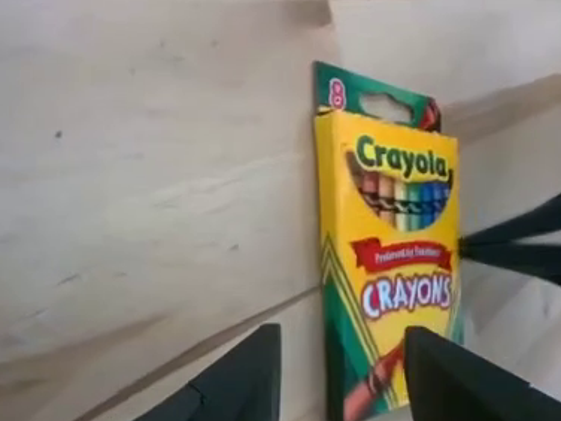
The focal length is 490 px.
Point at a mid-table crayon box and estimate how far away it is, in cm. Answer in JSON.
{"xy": [387, 160], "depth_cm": 16.3}
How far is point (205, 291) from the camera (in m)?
0.127
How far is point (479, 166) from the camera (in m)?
0.226
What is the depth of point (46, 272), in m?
0.102
